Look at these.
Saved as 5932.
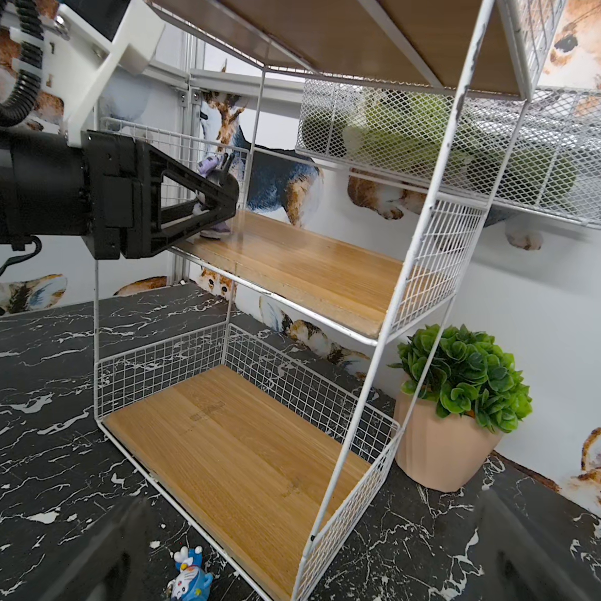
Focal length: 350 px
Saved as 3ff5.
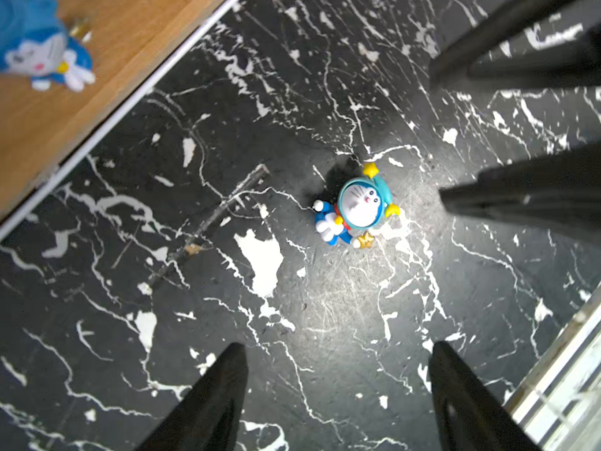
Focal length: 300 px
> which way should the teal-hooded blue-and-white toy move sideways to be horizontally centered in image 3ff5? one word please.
right
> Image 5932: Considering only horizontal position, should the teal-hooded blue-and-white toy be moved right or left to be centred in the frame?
right
